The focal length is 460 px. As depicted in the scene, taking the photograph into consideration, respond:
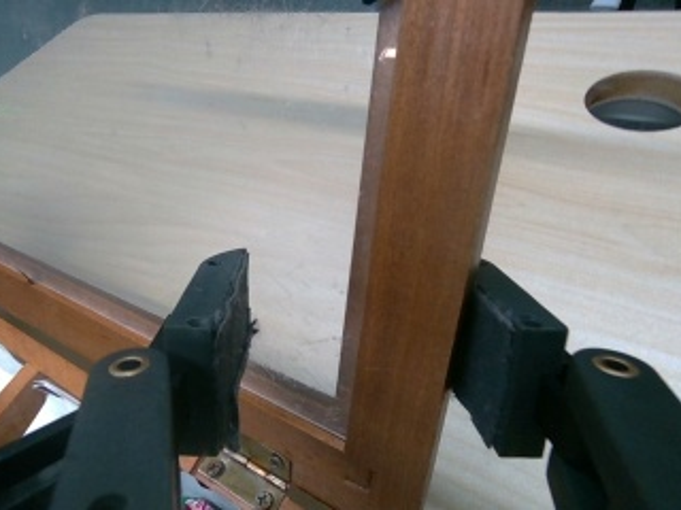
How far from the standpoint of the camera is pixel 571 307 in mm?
182

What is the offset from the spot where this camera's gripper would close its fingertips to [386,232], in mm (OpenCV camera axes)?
(8, -10, -38)

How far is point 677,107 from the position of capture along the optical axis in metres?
0.234

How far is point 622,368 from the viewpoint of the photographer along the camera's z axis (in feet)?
0.225

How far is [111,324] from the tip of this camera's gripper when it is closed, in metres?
0.075

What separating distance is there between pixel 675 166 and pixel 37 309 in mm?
267

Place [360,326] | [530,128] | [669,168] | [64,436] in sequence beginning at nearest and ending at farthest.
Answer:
[64,436] < [360,326] < [669,168] < [530,128]

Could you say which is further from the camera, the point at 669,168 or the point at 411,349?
the point at 669,168

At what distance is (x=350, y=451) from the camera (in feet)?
0.285

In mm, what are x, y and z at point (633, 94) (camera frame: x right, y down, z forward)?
(148, -82, 246)

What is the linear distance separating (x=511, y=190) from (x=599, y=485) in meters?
0.176

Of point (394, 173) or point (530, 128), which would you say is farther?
point (530, 128)

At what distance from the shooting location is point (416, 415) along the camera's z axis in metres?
0.080

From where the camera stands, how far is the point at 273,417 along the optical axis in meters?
0.098

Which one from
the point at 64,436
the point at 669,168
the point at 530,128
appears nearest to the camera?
the point at 64,436

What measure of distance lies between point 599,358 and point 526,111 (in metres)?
0.215

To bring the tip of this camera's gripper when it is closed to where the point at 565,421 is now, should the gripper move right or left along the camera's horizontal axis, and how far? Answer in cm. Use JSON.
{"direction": "right", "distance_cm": 3.3}

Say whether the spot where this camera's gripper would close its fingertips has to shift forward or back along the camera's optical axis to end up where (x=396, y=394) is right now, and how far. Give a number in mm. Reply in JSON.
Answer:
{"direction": "back", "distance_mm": 33}

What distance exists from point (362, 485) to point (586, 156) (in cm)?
19.7

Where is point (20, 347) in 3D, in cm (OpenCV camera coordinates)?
(-11.2, 3.3, 15.2)

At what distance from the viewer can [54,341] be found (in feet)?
0.517

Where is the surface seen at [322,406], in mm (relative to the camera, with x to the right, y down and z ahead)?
(-4, 31, 95)

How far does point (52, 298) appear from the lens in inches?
6.00

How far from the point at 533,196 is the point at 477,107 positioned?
0.169 meters

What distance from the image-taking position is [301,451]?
3.82 inches

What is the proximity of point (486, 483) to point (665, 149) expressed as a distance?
0.171 m

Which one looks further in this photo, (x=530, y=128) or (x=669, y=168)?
(x=530, y=128)
